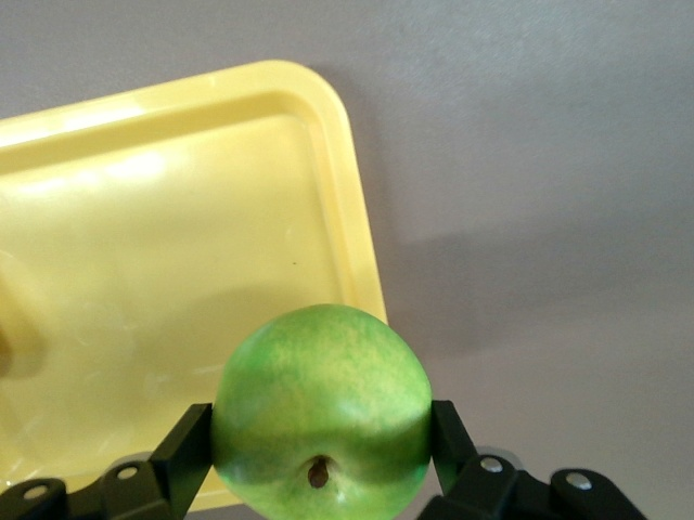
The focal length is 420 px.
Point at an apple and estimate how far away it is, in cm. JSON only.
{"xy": [322, 410], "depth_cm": 12.4}
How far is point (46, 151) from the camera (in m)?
0.225
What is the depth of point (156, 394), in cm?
28.8
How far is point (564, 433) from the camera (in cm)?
30.4
